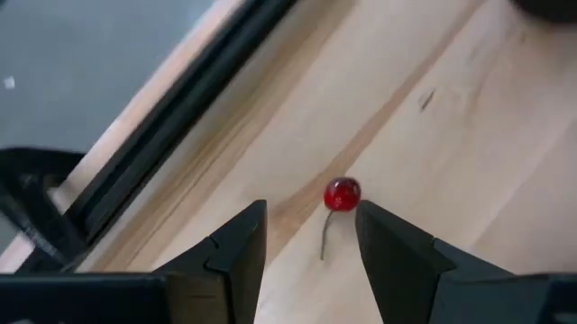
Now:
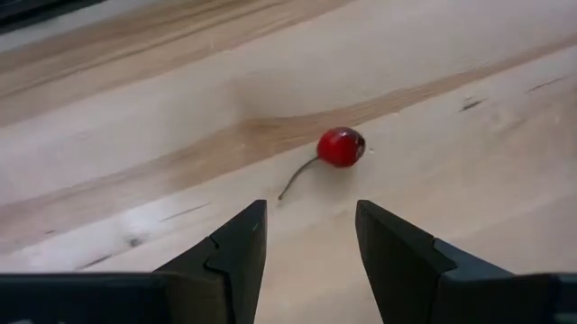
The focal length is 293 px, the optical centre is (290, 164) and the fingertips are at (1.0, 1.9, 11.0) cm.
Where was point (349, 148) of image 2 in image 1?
[347, 191]
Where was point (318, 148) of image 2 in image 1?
[326, 204]
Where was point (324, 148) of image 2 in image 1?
[330, 202]
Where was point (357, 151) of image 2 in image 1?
[354, 191]
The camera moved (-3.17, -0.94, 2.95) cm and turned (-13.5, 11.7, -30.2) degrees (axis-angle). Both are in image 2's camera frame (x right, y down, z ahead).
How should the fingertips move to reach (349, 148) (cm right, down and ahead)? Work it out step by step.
Match in image 1: (347, 191)
Lens distortion: small
With the camera's turn undone = (347, 191) rotated by (13.5, -11.7, 30.2) degrees = (286, 134)
Parallax in x = 286 − 349 = -63 px
Pixels from centre = 286 − 290 = -4 px
Depth = (focal length × move right − pixels from centre × move ahead) / parallax = (293 × (-3.17) − (-4) × 2.95) / (-63) = (-928.81 − (-11.8)) / (-63) = -917.01 / (-63) = 14.6 cm
Right of the camera = (x − centre x) × depth / focal length = (349 − 290) × 14.6 / 293 = 2.9 cm
Down from the camera = (y − centre y) × depth / focal length = (148 − 164) × 14.6 / 293 = -0.8 cm
Offset = (right, down, depth) − fingertips = (2.9, -0.8, 14.6) − (1.0, 1.9, 11.0) = (1.9, -2.7, 3.6) cm
Is that point where the fingertips would close? no
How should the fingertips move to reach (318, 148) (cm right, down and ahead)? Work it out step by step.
Match in image 1: (326, 204)
Lens distortion: small
With the camera's turn undone = (326, 204) rotated by (13.5, -11.7, 30.2) degrees = (261, 135)
Parallax in x = 261 − 318 = -57 px
Pixels from centre = 261 − 290 = -29 px
Depth = (focal length × move right − pixels from centre × move ahead) / parallax = (293 × (-3.17) − (-29) × 2.95) / (-57) = (-928.81 − (-85.55)) / (-57) = -843.26 / (-57) = 14.8 cm
Right of the camera = (x − centre x) × depth / focal length = (318 − 290) × 14.8 / 293 = 1.4 cm
Down from the camera = (y − centre y) × depth / focal length = (148 − 164) × 14.8 / 293 = -0.8 cm
Offset = (right, down, depth) − fingertips = (1.4, -0.8, 14.8) − (1.0, 1.9, 11.0) = (0.4, -2.7, 3.8) cm
Is that point where the fingertips would close? no
